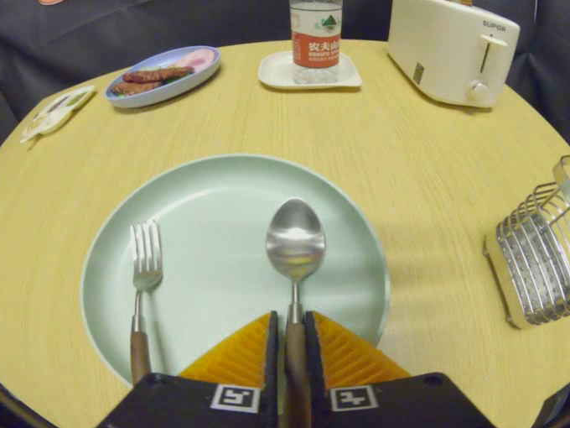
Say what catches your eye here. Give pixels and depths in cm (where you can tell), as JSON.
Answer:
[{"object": "wire cutlery holder", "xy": [561, 244]}, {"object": "plate", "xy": [221, 185], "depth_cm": 21.1}, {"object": "fork", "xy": [144, 269], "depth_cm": 17.3}]

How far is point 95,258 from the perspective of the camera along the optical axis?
0.160 meters

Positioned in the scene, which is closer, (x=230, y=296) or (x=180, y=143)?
(x=230, y=296)

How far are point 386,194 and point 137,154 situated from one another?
26.0 cm

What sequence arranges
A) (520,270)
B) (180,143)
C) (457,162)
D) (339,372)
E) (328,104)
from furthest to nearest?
(328,104)
(180,143)
(457,162)
(520,270)
(339,372)

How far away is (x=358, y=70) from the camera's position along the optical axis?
1.130ft

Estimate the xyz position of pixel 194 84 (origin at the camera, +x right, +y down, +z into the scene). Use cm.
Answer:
(-13.0, -20.7, 32.5)

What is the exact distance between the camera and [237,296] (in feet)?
0.538

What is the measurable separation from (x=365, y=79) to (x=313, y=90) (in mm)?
88

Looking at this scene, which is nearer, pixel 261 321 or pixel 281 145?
pixel 261 321

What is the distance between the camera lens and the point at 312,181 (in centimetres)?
19.0

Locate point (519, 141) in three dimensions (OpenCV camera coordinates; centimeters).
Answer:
(31.1, -10.5, 24.2)

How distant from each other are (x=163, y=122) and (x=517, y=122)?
19.90 inches

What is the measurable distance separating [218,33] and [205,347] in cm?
70.5

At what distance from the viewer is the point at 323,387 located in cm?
7.3

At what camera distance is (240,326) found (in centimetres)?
15.2

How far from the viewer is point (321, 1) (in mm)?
195

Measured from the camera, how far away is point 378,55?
380 millimetres
